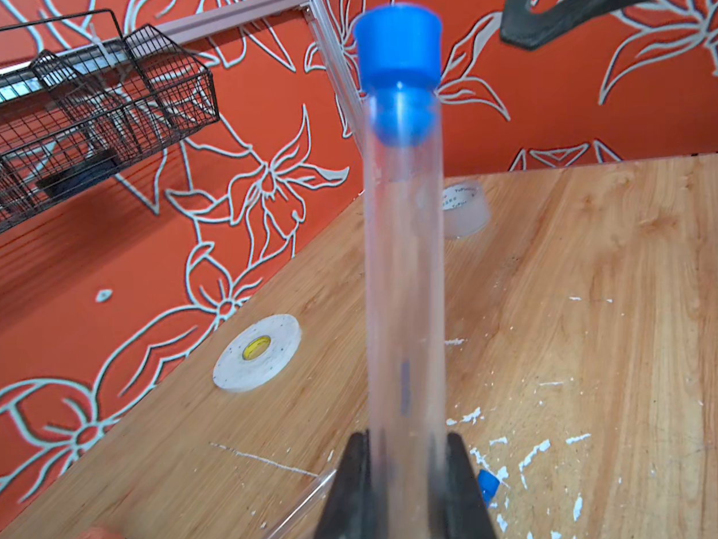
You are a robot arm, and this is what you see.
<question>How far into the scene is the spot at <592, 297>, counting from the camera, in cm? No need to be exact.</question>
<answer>38 centimeters</answer>
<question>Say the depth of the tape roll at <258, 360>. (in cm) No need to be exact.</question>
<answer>54 centimeters</answer>
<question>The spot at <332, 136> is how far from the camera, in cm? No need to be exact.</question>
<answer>88 centimeters</answer>
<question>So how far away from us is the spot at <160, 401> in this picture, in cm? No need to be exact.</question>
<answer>59 centimeters</answer>
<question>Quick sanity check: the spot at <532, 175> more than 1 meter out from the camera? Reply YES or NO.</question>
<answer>NO</answer>
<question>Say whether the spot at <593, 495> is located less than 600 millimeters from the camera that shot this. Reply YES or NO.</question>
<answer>YES</answer>
